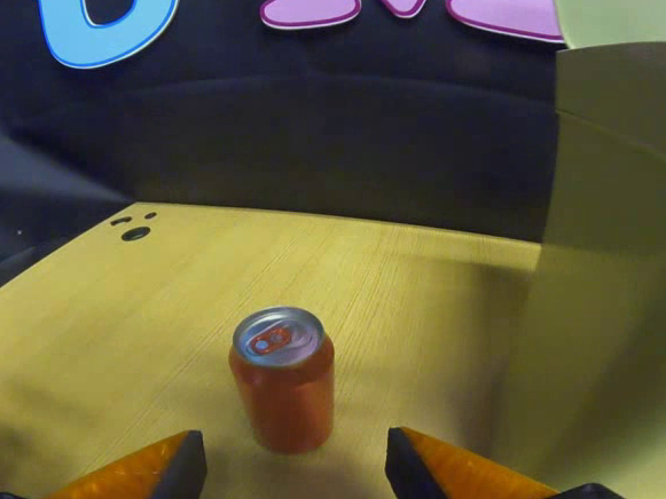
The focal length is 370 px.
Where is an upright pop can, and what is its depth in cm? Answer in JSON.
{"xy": [282, 381], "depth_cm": 19.4}
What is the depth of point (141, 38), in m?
0.362
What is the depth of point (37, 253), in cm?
76.6
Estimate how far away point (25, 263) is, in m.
0.759
